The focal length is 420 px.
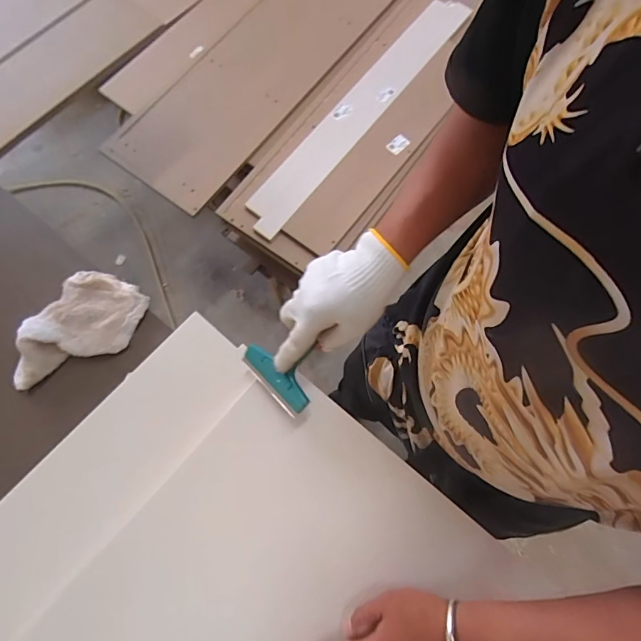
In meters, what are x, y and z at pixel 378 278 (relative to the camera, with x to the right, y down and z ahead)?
(0.059, -0.042, 0.427)

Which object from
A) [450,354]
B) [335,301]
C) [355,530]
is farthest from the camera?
[355,530]

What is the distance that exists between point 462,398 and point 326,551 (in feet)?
0.964

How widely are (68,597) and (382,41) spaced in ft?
4.834

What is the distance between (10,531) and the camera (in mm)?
483

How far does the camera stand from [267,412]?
52.4 centimetres

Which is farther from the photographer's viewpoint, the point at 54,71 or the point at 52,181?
the point at 52,181

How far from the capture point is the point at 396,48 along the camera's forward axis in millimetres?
1266

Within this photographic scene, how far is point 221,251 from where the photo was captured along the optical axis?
4.781 ft

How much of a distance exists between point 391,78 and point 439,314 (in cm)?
105.2

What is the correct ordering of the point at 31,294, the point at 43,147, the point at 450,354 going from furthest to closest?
the point at 43,147
the point at 31,294
the point at 450,354

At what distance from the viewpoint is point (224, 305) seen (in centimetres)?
140.9

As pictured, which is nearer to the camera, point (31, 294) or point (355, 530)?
point (355, 530)

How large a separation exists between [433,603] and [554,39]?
18.61 inches

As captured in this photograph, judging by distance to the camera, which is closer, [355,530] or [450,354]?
[450,354]

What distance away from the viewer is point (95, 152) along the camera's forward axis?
1.492m

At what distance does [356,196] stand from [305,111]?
1.004 ft

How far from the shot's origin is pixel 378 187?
114.4 cm

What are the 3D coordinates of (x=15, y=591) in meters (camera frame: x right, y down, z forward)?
(-0.335, 0.298, 0.457)

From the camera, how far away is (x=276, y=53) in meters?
1.268

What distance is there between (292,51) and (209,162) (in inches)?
17.33

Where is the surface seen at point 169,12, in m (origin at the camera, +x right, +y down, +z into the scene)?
(-0.519, -1.060, 1.498)

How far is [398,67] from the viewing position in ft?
4.069
